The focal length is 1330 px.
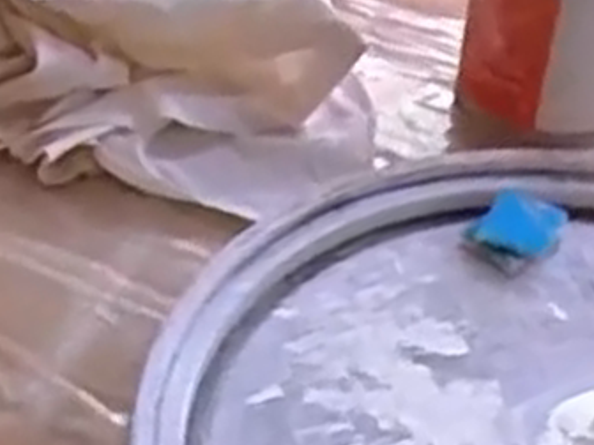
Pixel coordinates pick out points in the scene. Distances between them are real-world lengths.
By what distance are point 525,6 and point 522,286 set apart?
0.138m

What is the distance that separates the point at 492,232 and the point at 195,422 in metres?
0.138

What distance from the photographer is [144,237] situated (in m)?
0.521

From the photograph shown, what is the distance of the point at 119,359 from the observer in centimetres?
46.2

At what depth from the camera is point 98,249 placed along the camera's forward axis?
51.5 cm

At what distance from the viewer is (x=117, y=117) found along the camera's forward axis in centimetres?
55.1

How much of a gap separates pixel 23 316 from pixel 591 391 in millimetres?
199

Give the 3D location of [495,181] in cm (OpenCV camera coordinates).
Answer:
(7.4, -1.5, 50.7)

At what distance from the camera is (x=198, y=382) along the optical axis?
42.5 cm

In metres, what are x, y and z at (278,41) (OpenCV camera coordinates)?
(-0.008, -0.075, 0.564)

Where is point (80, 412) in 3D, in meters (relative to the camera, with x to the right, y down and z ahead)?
(-0.073, 0.064, 0.443)

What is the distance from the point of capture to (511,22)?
1.863ft

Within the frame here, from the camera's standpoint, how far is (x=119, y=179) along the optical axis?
539 mm

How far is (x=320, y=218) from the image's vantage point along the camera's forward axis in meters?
0.483

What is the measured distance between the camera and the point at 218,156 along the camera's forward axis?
1.825ft
